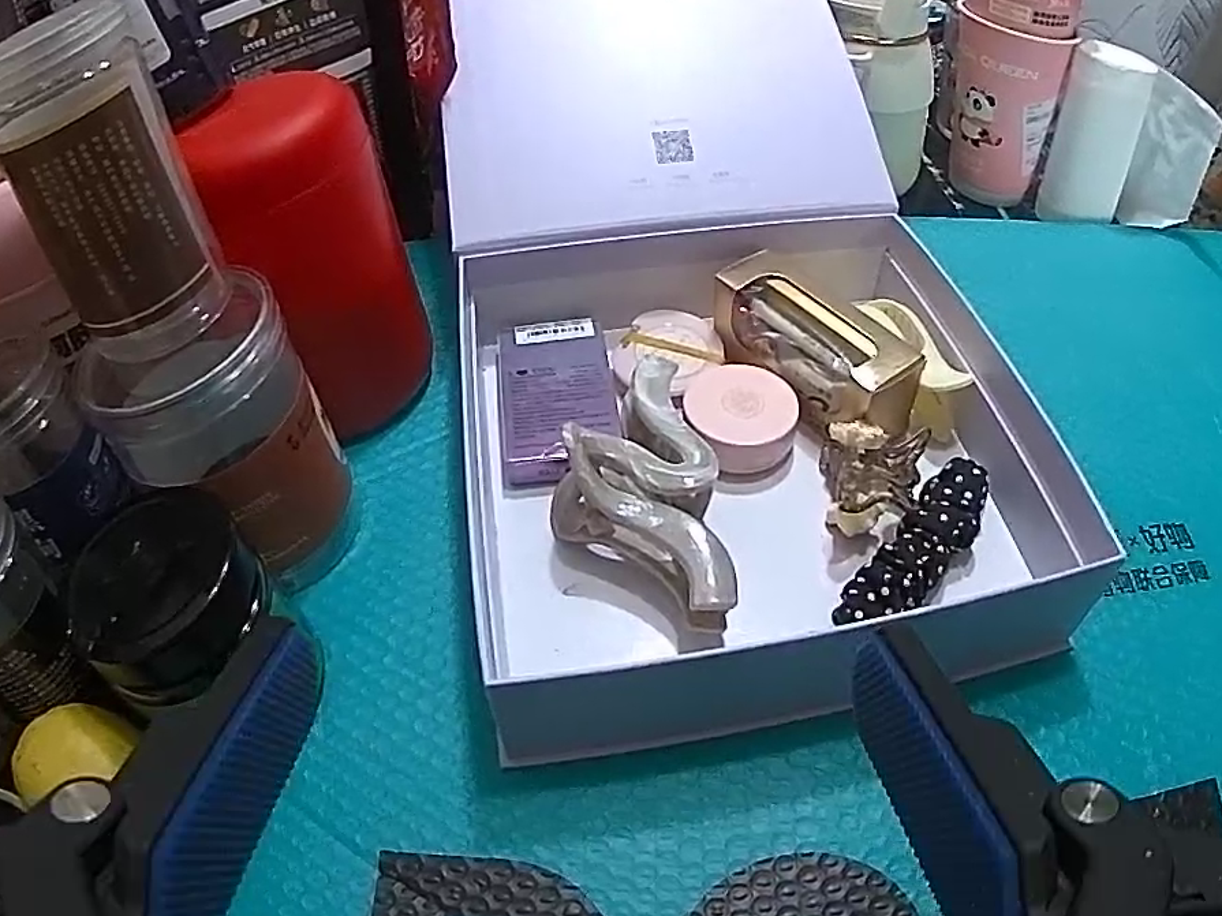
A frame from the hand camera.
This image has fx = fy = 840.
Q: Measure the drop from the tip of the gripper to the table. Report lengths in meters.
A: The drop is 0.158 m.
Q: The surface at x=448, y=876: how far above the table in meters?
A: Its height is 0.000 m.
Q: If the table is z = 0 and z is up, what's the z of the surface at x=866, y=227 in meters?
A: It's 0.049 m up.
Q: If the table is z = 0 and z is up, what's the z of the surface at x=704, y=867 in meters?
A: It's 0.000 m up.
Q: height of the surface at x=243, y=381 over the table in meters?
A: It's 0.097 m up.
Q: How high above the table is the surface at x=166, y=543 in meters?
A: It's 0.074 m up.
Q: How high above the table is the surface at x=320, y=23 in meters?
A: Its height is 0.153 m.
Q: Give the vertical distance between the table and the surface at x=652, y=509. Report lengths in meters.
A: It's 0.036 m up.
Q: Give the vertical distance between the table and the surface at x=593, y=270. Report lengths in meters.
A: It's 0.039 m up.
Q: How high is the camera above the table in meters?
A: The camera is at 0.274 m.
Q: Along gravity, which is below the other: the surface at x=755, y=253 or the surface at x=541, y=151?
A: The surface at x=755, y=253 is lower.
